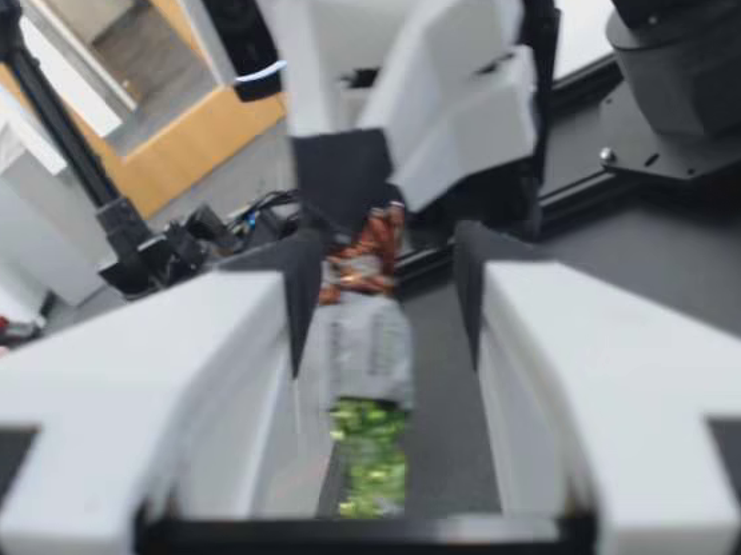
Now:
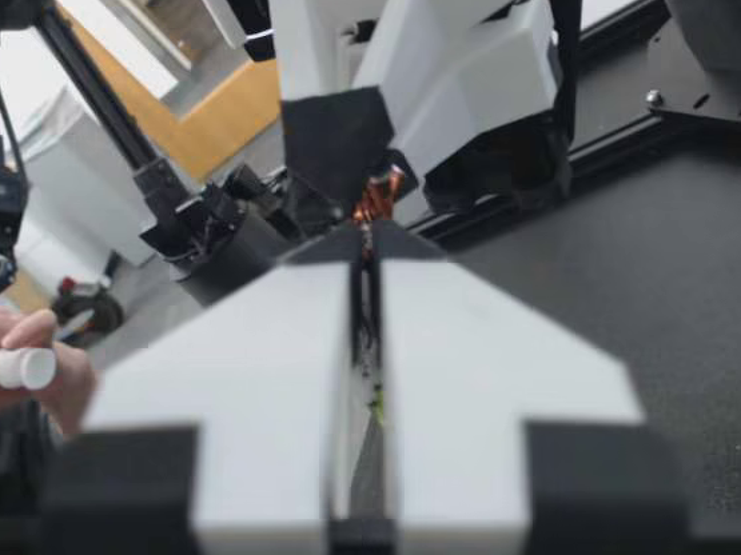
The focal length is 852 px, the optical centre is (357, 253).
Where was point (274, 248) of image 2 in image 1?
hidden
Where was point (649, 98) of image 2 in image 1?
[603, 155]
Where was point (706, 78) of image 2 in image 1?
[656, 138]
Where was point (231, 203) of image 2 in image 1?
[194, 243]
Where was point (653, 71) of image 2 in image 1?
[605, 130]
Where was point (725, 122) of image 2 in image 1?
[674, 179]
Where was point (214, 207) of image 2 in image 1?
[177, 246]
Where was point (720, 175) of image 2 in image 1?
[670, 228]
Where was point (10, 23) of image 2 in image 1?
out of view
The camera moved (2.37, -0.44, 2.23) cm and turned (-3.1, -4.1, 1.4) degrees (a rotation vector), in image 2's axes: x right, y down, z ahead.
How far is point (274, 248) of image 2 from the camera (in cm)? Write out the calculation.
In image 1: hidden, so can't triangulate
Depth by eye ≈ 87.1 cm
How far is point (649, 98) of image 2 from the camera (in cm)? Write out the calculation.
In image 1: (603, 155)
Lens distortion: small
Corrected for the turn = (603, 155) rotated by (3.1, 4.1, -1.4) degrees = (670, 98)
Shift in x = 670 − 649 = 21 px
Pixels from centre = 670 − 357 = 313 px
Depth = (focal length × move right − pixels from centre × move ahead) / shift = (852 × 2.37 − 313 × 2.23) / 21 = (2019.24 − 697.99) / 21 = 1321.25 / 21 = 62.9 cm
